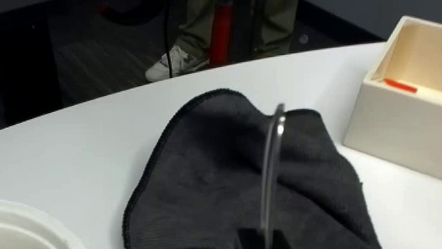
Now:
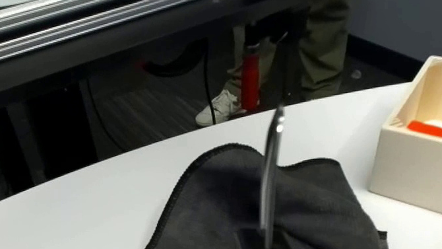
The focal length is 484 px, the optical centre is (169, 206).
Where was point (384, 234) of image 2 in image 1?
[361, 184]
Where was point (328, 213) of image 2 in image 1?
[316, 160]
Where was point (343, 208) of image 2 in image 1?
[330, 156]
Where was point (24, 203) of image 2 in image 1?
out of view
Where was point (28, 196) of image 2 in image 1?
[4, 135]
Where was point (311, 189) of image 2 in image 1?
[299, 137]
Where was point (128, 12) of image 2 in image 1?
out of view
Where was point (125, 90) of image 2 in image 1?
[71, 39]
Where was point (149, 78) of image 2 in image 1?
[97, 28]
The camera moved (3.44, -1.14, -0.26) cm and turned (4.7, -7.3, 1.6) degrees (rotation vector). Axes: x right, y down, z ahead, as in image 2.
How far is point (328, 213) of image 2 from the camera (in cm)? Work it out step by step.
In image 1: (316, 160)
Lens distortion: small
With the camera's turn undone = (316, 160) rotated by (-4.7, 7.3, -1.6) degrees = (385, 193)
Shift in x = 385 − 328 = 57 px
Pixels from centre = 385 − 169 = 216 px
Depth = (focal length × move right − pixels from centre × move ahead) ÷ shift = (484 × 3.44 − 216 × (-0.26)) ÷ 57 = (1664.96 − (-56.16)) ÷ 57 = 1721.12 ÷ 57 = 30.2 cm
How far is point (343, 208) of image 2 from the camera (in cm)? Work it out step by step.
In image 1: (330, 156)
Lens distortion: small
With the camera's turn undone = (330, 156) rotated by (-4.7, 7.3, -1.6) degrees = (400, 189)
Shift in x = 400 − 343 = 57 px
Pixels from centre = 400 − 169 = 231 px
Depth = (focal length × move right − pixels from centre × move ahead) ÷ shift = (484 × 3.44 − 231 × (-0.26)) ÷ 57 = (1664.96 − (-60.06)) ÷ 57 = 1725.02 ÷ 57 = 30.3 cm
